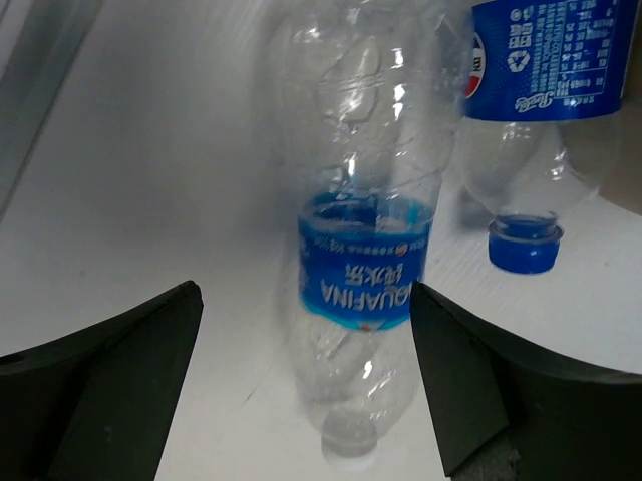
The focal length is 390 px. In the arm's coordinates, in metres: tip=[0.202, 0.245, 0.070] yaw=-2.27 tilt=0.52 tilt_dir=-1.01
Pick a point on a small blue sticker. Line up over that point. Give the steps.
Small blue sticker: pixel (357, 276)
Where the gripper would land: (298, 268)
Error right in the image ≈ 0.021 m
Error up in the image ≈ 0.005 m (measured parallel to the ground, though from here the point appears below the landing spot)
Image right, in the arm's axes = (cos(yaw), sin(yaw)) = (cos(-2.27), sin(-2.27)) = (-0.644, -0.765)
Image up, in the arm's axes = (-sin(yaw), cos(yaw)) = (0.765, -0.644)
Move = error right × image right + error up × image up = 0.021 × (-0.644, -0.765) + 0.005 × (0.765, -0.644) = (-0.010, -0.019) m
New position = tip + move = (0.202, 0.245) + (-0.010, -0.019) = (0.192, 0.226) m
Length of the move = √((-0.010)² + (-0.019)²) = 0.021 m
Already lined up (within 0.02 m)? 0.021 ≥ 0.02, so no
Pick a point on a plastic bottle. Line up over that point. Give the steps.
Plastic bottle: pixel (538, 149)
Where the gripper would land: (298, 268)
Error right in the image ≈ 0.128 m
Error up in the image ≈ 0.042 m
Image right, in the arm's axes = (cos(yaw), sin(yaw)) = (cos(-2.27), sin(-2.27)) = (-0.644, -0.765)
Image up, in the arm's axes = (-sin(yaw), cos(yaw)) = (0.765, -0.644)
Move = error right × image right + error up × image up = 0.128 × (-0.644, -0.765) + 0.042 × (0.765, -0.644) = (-0.050, -0.125) m
New position = tip + move = (0.202, 0.245) + (-0.050, -0.125) = (0.152, 0.120) m
Length of the move = √((-0.050)² + (-0.125)²) = 0.135 m
Already lined up (within 0.02 m)? 0.135 ≥ 0.02, so no
